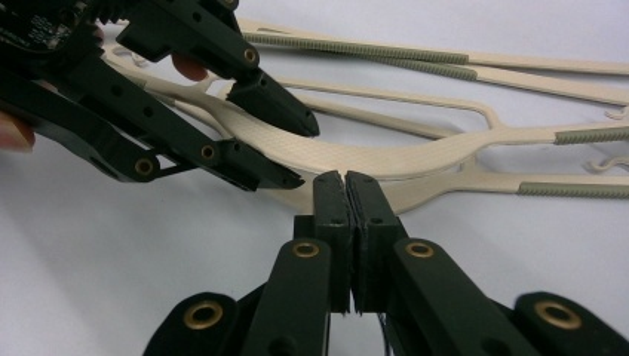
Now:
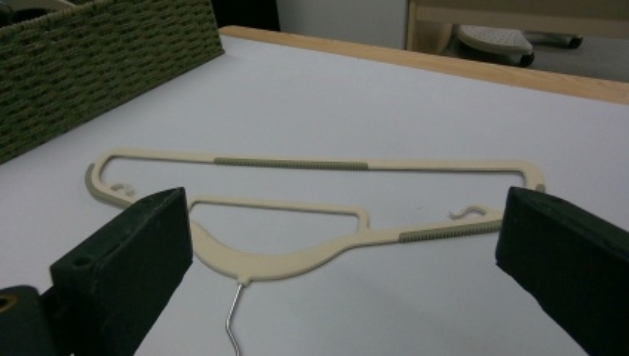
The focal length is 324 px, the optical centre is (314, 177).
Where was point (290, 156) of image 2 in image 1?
[364, 42]
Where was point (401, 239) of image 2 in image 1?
[519, 190]
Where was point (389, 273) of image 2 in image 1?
[503, 234]
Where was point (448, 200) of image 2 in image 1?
[584, 144]
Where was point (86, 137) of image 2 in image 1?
out of view
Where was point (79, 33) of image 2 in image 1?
out of view
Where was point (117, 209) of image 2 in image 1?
hidden
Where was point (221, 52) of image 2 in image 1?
out of view
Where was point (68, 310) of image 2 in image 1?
on the gripper
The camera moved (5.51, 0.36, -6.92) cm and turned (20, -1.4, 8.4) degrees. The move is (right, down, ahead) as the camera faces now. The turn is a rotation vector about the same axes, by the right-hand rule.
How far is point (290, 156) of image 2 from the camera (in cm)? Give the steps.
Same point in image 1: (364, 42)
Lens distortion: small
With the camera's turn undone = (364, 42) rotated by (-20, 1.4, -8.4) degrees = (357, 156)
Shift in x = 357 - 290 = 67 px
Pixels from centre = 357 - 314 = 43 px
Depth = (focal length * move right - pixels from centre * move ahead) / shift = (324 * 5.51 - 43 * (-6.92)) / 67 = (1785.24 - (-297.56)) / 67 = 2082.8 / 67 = 31.1 cm
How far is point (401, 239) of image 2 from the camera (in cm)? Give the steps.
Same point in image 1: (519, 190)
Lens distortion: small
With the camera's turn undone = (519, 190) rotated by (-20, 1.4, -8.4) degrees = (552, 276)
Shift in x = 552 - 401 = 151 px
Pixels from centre = 552 - 314 = 238 px
Depth = (focal length * move right - pixels from centre * move ahead) / shift = (324 * 5.51 - 238 * (-6.92)) / 151 = (1785.24 - (-1646.96)) / 151 = 3432.2 / 151 = 22.7 cm
